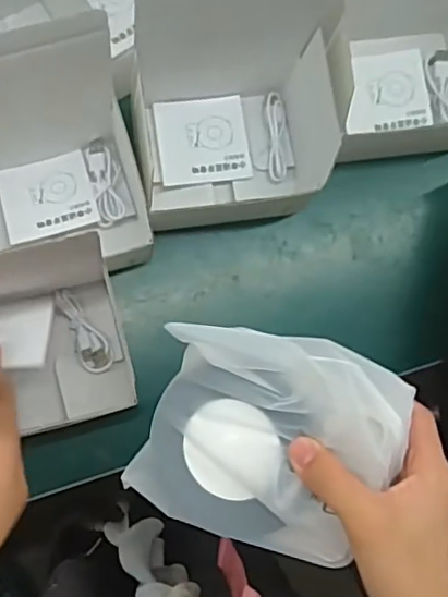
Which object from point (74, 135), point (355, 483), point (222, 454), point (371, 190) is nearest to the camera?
point (355, 483)

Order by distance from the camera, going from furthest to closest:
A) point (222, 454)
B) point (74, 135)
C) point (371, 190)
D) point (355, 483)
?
point (371, 190) > point (74, 135) > point (222, 454) > point (355, 483)

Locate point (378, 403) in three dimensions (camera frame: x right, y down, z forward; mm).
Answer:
(81, 56, 349)

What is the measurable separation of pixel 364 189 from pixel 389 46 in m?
0.14

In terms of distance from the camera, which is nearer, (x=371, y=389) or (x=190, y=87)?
(x=371, y=389)

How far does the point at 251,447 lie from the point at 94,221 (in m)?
0.28

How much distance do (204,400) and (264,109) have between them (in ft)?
1.09

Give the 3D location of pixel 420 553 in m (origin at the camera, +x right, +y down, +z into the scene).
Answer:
(0.100, 0.132, 0.336)

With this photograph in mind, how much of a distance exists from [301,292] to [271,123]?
157 mm

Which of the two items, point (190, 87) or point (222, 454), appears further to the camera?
point (190, 87)

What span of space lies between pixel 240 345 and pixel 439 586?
16.2cm

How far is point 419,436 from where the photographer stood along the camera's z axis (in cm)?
37.3

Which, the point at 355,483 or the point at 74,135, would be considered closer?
the point at 355,483

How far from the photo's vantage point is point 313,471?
344 millimetres

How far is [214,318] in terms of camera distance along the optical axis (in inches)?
23.71

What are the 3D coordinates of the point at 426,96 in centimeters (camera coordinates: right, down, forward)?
(18.5, -18.5, 63.4)

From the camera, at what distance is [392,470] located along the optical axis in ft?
1.20

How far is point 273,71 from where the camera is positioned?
595mm

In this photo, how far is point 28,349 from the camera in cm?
48.1

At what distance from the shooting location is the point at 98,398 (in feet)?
1.82

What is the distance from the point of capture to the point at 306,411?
1.153ft

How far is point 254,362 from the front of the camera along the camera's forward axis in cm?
36.4

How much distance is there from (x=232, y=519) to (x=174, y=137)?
0.36m
